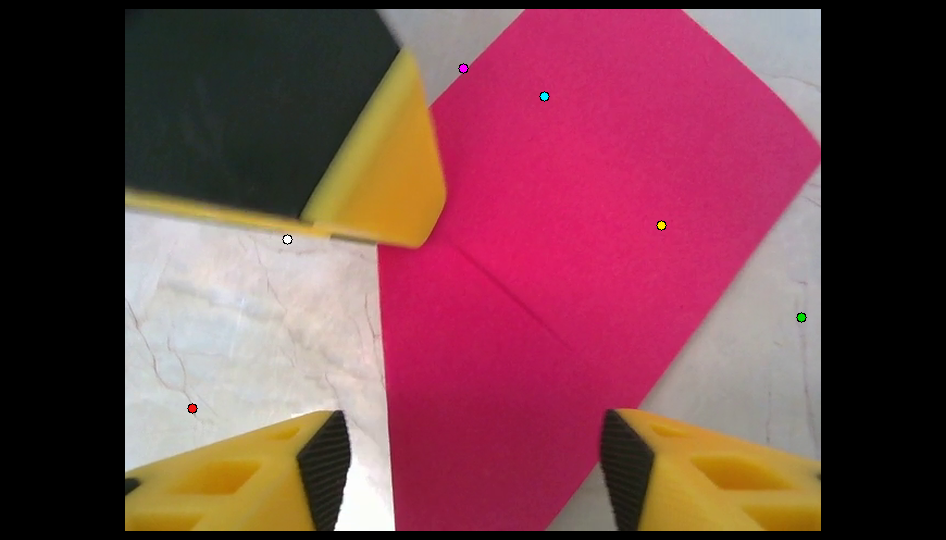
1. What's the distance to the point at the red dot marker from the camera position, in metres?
~0.158m
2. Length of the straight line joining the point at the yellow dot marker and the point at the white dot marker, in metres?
~0.137m
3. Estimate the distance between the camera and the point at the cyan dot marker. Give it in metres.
~0.146m
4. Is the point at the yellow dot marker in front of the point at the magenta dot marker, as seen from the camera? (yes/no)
yes
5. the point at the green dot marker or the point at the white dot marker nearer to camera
the point at the green dot marker
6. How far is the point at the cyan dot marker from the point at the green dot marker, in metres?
~0.103m
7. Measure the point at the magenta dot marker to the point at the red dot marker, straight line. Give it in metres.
~0.169m
